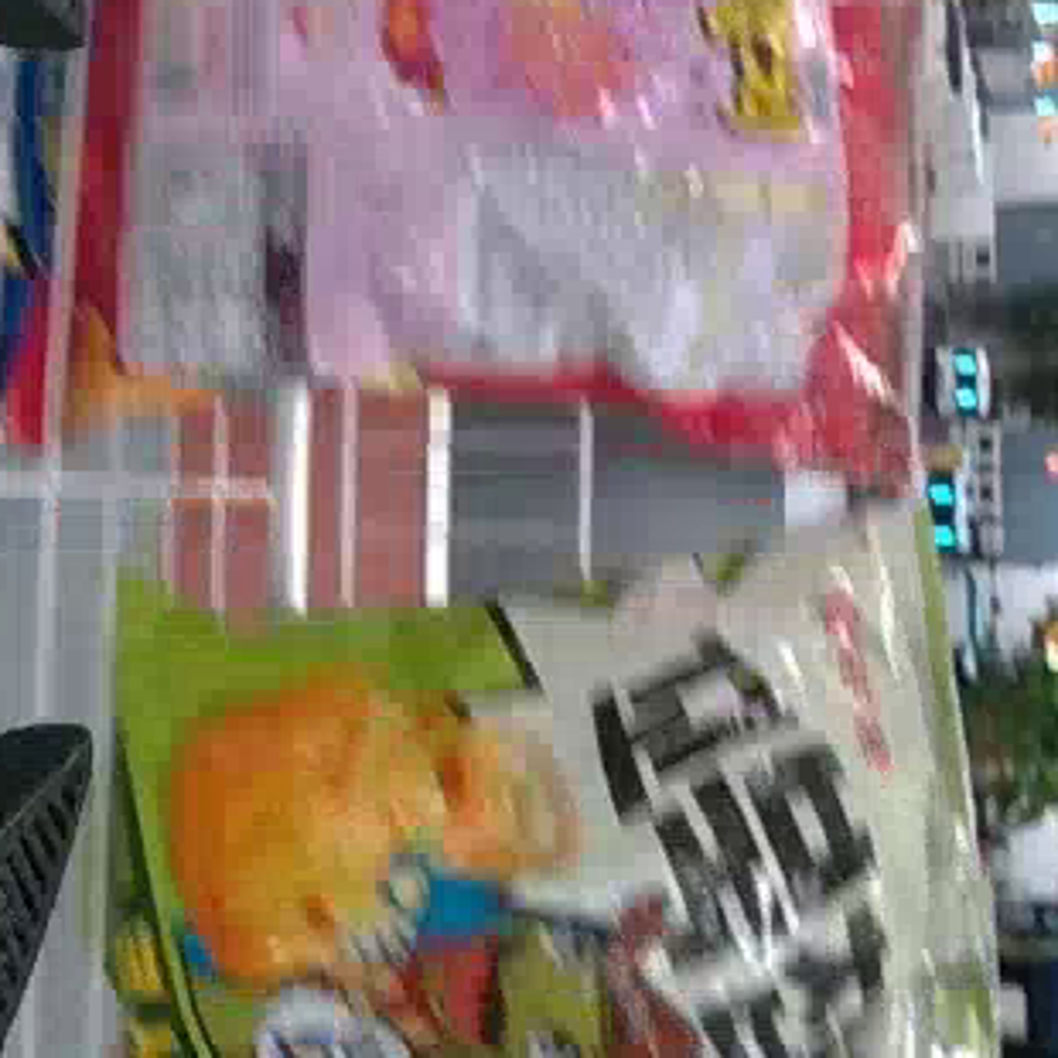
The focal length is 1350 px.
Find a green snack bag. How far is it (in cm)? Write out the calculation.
Position in the image: (496, 892)
Edges: (109, 858), (972, 854)
Apparent size = sqrt((972 - 109)^2 + (858 - 854)^2) = 863 px
True size: about 20.8 cm
Depth = focal length * true size / apparent size = 1350 * 20.8 / 863 = 32.5 cm
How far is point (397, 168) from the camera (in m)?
0.31
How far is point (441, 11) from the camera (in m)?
0.32
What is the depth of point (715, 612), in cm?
33.9
